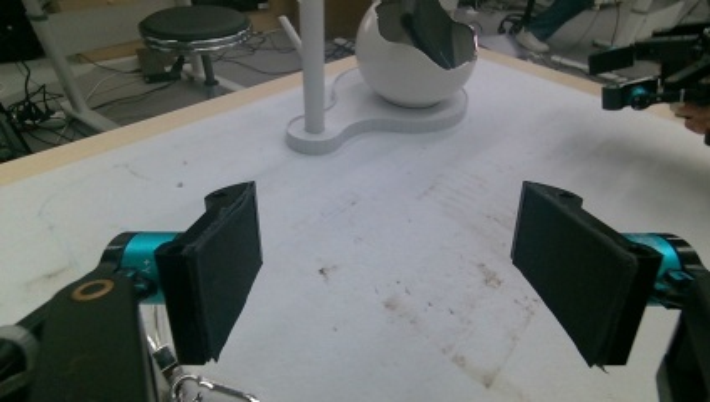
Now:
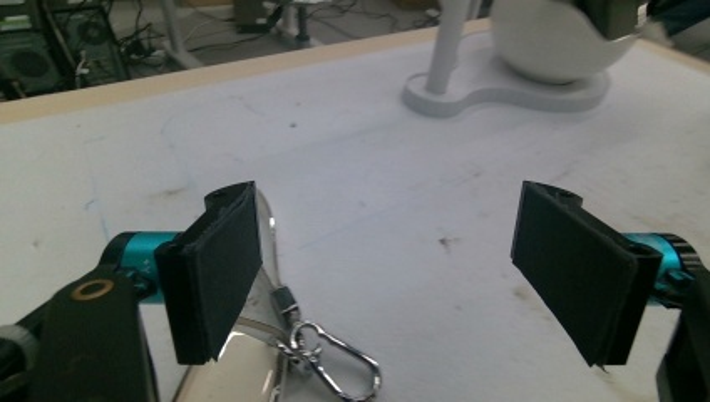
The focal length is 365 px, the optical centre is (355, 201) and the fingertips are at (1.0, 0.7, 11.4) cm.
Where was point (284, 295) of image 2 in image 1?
[164, 354]
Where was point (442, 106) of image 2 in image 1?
[321, 144]
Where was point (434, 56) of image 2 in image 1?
[305, 99]
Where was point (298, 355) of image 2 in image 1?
out of view
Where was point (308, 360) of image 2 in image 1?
out of view
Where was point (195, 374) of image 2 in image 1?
out of view
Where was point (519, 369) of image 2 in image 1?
[388, 372]
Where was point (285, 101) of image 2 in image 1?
[172, 162]
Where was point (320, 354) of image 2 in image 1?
[202, 398]
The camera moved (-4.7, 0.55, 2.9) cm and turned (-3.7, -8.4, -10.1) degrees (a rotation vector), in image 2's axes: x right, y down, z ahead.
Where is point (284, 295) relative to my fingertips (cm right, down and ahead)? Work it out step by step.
Same point in image 1: (164, 354)
Lens distortion: small
Corrected for the turn = (164, 354) rotated by (3.7, 8.4, 10.1) degrees = (211, 290)
Disparity in x = 211 - 284 = -73 px
Pixels from centre = 211 - 355 = -144 px
Depth = (focal length * move right - pixels from centre * move ahead) / disparity = (365 * (-4.7) - (-144) * 2.9) / (-73) = (-1715.5 - (-417.6)) / (-73) = -1297.9 / (-73) = 17.8 cm
Right of the camera = (x - centre x) * depth / focal length = (284 - 355) * 17.8 / 365 = -3.5 cm
Down from the camera = (y - centre y) * depth / focal length = (295 - 201) * 17.8 / 365 = 4.6 cm
From the fingertips = (right, down, depth) - fingertips = (-3.5, 4.6, 17.8) - (1.0, 0.7, 11.4) = (-4.5, 3.9, 6.4) cm
Would the fingertips close on that exact spot? no
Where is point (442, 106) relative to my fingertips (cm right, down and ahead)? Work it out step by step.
Same point in image 1: (321, 144)
Lens distortion: small
Corrected for the turn = (321, 144) rotated by (3.7, 8.4, 10.1) degrees = (387, 119)
Disparity in x = 387 - 442 = -55 px
Pixels from centre = 387 - 355 = 32 px
Depth = (focal length * move right - pixels from centre * move ahead) / disparity = (365 * (-4.7) - 32 * 2.9) / (-55) = (-1715.5 - 92.8) / (-55) = -1808.3 / (-55) = 32.9 cm
Right of the camera = (x - centre x) * depth / focal length = (442 - 355) * 32.9 / 365 = 7.8 cm
Down from the camera = (y - centre y) * depth / focal length = (106 - 201) * 32.9 / 365 = -8.6 cm
From the fingertips = (right, down, depth) - fingertips = (7.8, -8.6, 32.9) - (1.0, 0.7, 11.4) = (6.8, -9.3, 21.5) cm
Would the fingertips close on that exact spot? no
